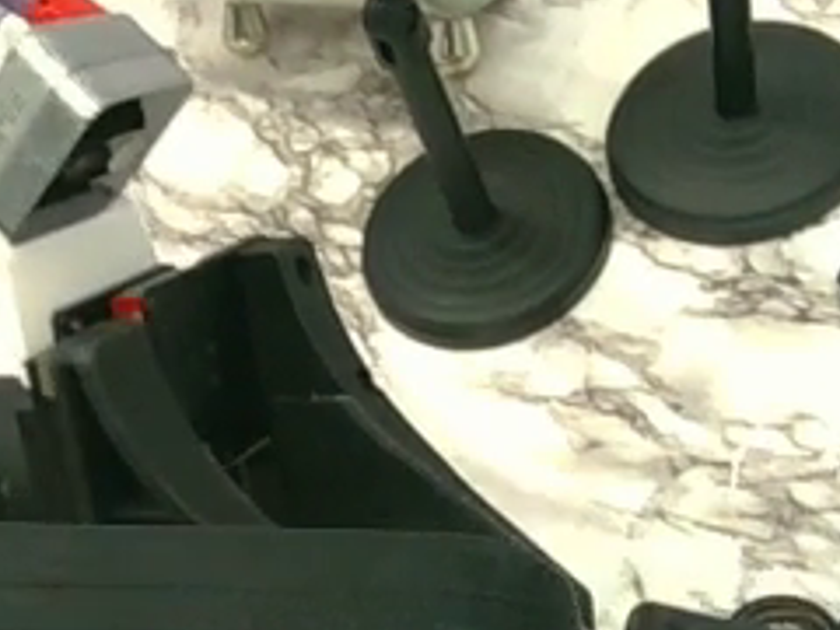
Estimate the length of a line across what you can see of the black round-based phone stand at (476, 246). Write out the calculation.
True span: about 11.1 cm
Endpoints: (369, 293), (603, 191)
Span in the image = sqrt((603 - 369)^2 + (293 - 191)^2) = 255 px
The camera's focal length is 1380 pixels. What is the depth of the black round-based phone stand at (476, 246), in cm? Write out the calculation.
Distance = focal length * true span / span in the image = 1380 * 11.1 / 255 = 60.1 cm
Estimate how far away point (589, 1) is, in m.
0.67
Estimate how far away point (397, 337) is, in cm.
62.0
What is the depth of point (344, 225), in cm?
66.2
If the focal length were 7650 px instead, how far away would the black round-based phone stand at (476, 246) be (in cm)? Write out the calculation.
Distance = focal length * true span / span in the image = 7650 * 11.1 / 255 = 333.0 cm
